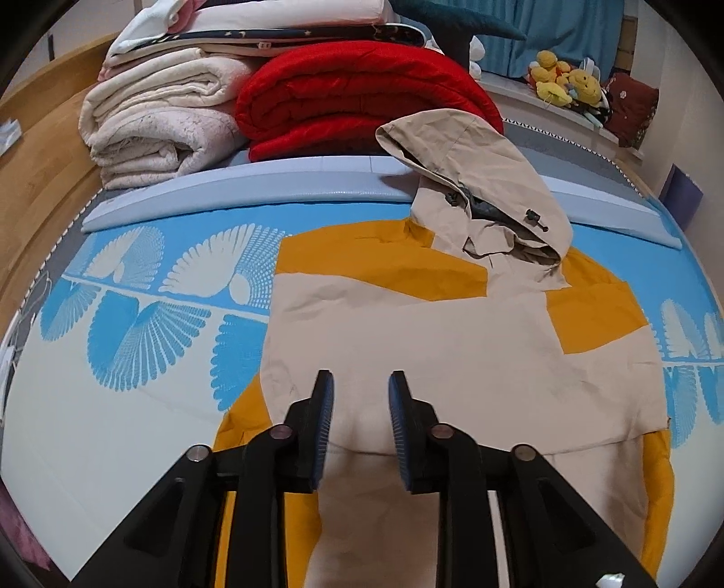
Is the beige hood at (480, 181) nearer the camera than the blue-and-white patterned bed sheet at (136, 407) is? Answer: No
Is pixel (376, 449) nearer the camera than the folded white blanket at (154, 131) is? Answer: Yes
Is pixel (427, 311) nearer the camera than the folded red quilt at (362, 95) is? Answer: Yes
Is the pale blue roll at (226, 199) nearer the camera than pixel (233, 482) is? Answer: No
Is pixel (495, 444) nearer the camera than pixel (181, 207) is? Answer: Yes
